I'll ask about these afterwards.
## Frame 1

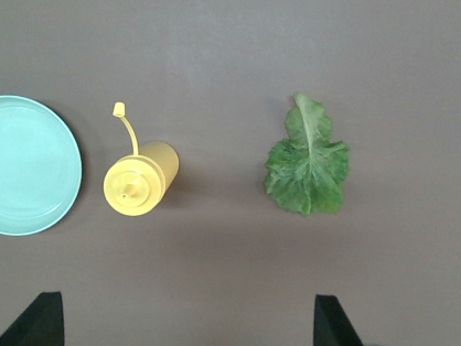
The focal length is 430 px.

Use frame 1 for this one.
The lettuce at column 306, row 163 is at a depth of 591 millimeters.
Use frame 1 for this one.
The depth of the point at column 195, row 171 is 609 millimeters.
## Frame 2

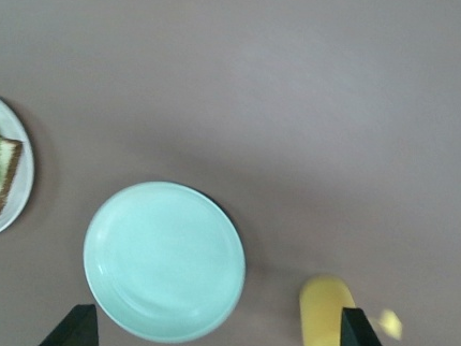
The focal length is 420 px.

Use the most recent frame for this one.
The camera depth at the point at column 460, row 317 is 486 millimeters.
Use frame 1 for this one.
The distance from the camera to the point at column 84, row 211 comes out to 622 millimeters.
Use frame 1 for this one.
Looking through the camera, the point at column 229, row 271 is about 635 millimeters away.
